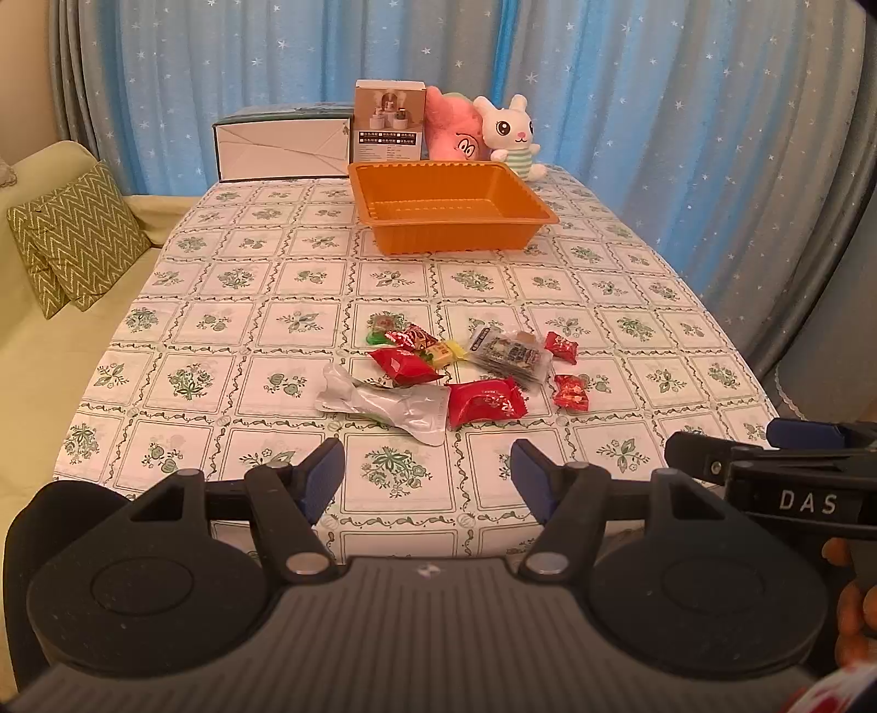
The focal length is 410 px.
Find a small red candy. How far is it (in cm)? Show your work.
Position in the image: (558, 345)
Endpoints: (545, 340), (576, 354)
Apparent size = √((576 − 545)² + (354 − 340)²) = 34 px
Actual size ≈ 3.7 cm
Distance from the camera = focal length × actual size / apparent size = 410 × 3.7 / 34 = 44.6 cm
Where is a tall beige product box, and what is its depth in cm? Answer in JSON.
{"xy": [388, 109], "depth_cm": 67.7}
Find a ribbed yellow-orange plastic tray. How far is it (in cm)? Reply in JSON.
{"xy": [418, 206], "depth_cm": 64.8}
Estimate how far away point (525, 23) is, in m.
0.701
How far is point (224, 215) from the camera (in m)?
0.597
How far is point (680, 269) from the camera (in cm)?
114.8
